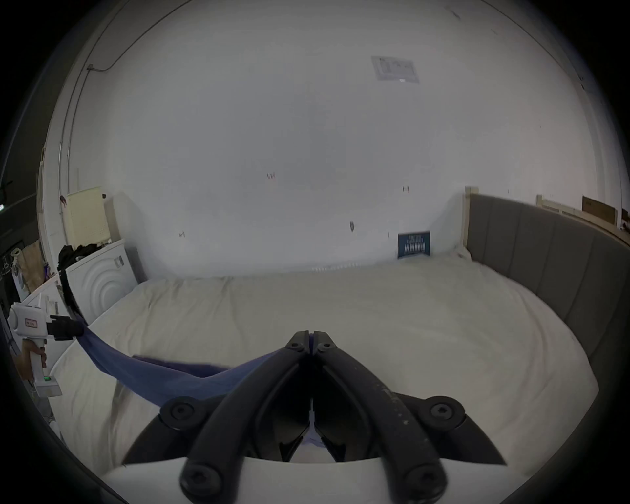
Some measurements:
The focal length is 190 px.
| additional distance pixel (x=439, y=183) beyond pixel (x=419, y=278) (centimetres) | 10.0 |
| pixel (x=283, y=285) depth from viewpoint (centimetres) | 74.4 |
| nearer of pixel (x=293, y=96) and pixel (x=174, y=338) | pixel (x=174, y=338) |
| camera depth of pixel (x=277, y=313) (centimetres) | 56.6 |
